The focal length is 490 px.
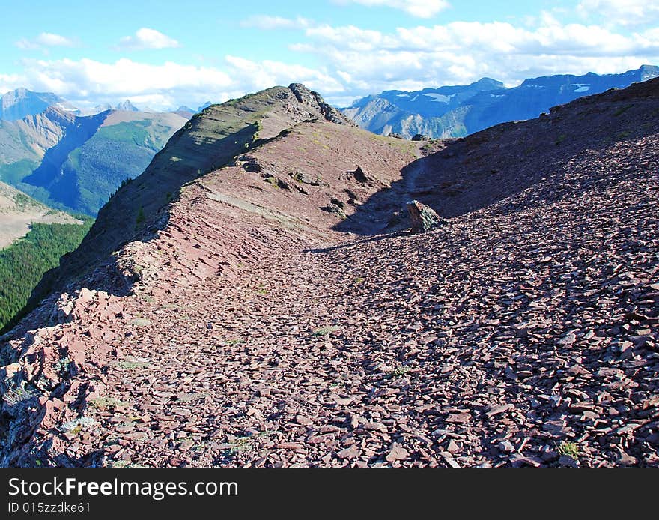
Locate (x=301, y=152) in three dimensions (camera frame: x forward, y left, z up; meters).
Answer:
(44.72, 2.57, 9.85)

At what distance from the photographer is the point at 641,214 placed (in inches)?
586

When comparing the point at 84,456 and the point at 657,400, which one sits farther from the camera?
the point at 84,456

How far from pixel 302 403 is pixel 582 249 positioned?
29.4 feet

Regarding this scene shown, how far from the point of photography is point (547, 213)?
18.7 metres

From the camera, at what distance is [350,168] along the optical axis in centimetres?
4631

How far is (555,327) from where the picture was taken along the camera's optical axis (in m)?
9.37

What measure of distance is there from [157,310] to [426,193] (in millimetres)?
30696

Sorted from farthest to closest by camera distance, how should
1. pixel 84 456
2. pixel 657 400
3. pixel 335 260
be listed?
pixel 335 260
pixel 84 456
pixel 657 400

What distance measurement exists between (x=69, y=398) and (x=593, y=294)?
35.3 feet

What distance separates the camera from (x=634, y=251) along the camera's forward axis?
11938mm

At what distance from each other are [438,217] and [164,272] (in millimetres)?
13155

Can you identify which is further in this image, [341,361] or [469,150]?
[469,150]

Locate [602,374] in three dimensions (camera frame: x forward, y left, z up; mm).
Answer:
(7410, -4144, -1734)

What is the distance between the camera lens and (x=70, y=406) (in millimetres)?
9211

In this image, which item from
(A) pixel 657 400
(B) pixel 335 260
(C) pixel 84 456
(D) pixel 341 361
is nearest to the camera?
(A) pixel 657 400

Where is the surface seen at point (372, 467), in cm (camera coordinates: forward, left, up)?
(653, -58, -277)

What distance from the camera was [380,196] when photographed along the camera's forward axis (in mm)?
41844

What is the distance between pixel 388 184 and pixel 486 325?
36.4m

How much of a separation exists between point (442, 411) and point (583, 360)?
246 cm

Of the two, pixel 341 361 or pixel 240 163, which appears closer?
pixel 341 361

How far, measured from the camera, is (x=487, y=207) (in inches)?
961
